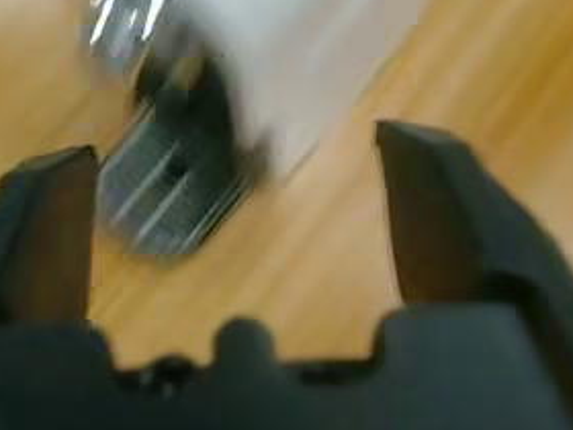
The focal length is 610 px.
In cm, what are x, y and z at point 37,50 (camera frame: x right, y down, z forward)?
(-18.4, -12.2, 43.2)

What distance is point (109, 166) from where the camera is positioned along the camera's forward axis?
0.378 meters

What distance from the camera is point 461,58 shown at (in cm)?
43.6

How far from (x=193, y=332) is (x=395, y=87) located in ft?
0.711

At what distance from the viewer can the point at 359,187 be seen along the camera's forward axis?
1.330ft

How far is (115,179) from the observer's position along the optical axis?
0.376 m

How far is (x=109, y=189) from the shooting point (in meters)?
0.374

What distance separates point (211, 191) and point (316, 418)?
1.082 ft

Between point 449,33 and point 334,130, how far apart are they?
113mm

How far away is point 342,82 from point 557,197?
0.162 metres

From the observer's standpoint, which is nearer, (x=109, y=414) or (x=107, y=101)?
(x=109, y=414)

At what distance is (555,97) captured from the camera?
42.8 centimetres

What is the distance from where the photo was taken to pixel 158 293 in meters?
0.382

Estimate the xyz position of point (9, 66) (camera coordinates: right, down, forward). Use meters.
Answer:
(-0.203, -0.109, 0.428)

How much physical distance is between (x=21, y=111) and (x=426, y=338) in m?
0.421

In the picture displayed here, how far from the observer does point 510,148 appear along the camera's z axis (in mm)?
415

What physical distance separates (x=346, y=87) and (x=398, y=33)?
6.2 cm

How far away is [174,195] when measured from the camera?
37.4 centimetres

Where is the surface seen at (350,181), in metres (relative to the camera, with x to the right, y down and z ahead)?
(0.042, -0.023, 0.406)
